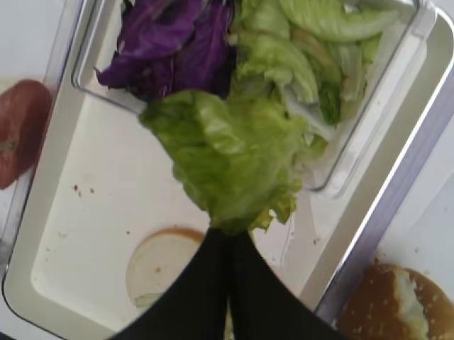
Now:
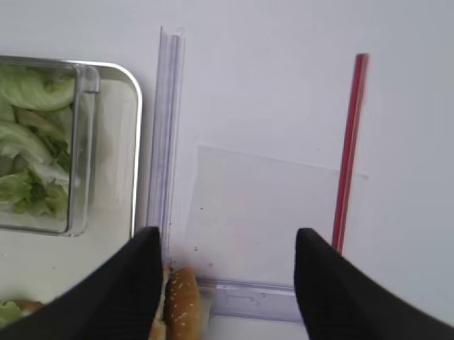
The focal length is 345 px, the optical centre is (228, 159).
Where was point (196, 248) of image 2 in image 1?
[416, 250]
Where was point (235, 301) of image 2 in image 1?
hidden
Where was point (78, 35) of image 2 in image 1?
out of view
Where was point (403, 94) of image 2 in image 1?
out of view
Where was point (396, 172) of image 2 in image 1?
out of view
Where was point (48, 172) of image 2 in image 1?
[303, 114]
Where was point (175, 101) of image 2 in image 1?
out of view
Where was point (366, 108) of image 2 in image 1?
out of view
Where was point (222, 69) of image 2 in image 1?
out of view
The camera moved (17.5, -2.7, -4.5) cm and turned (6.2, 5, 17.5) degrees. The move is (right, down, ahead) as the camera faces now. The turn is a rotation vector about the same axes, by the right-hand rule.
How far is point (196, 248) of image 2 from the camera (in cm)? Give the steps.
Same point in image 1: (416, 250)
Lens distortion: small
Corrected for the turn = (416, 250) rotated by (-6.2, -5, -17.5) degrees = (407, 229)
Shift in x = 407 - 196 = 211 px
Pixels from centre = 407 - 228 = 179 px
Depth = (focal length × move right - pixels from centre × move ahead) / shift = (345 × 17.5 - 179 × (-4.5)) / 211 = (6037.5 - (-805.5)) / 211 = 6843 / 211 = 32.4 cm
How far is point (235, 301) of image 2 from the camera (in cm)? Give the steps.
Same point in image 1: hidden, so can't triangulate
Depth ≈ 33.1 cm
